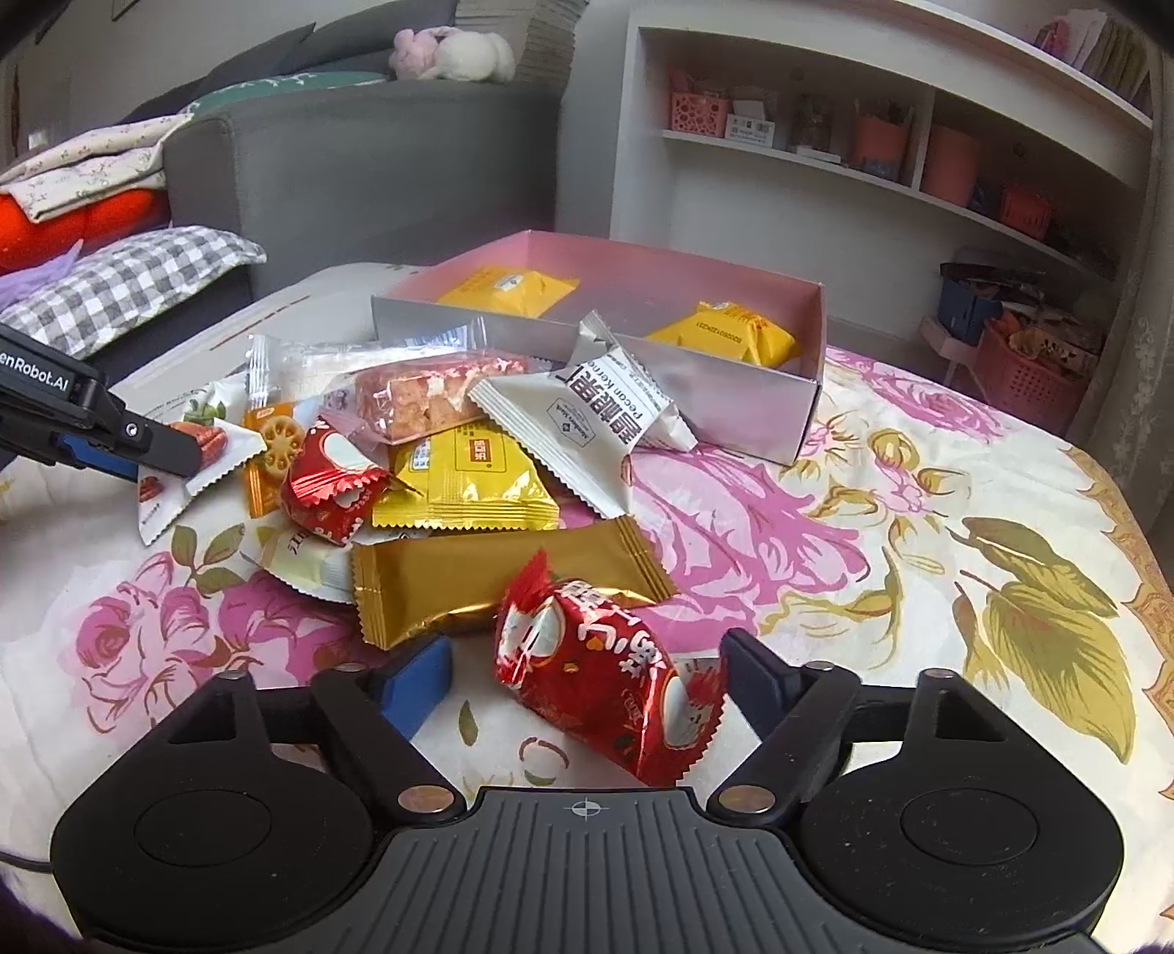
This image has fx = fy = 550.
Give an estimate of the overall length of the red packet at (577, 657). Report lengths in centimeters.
5.8
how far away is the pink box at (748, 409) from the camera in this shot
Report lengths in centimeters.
24.5
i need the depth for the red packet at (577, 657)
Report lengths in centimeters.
12.1
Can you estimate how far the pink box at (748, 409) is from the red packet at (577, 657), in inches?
6.5
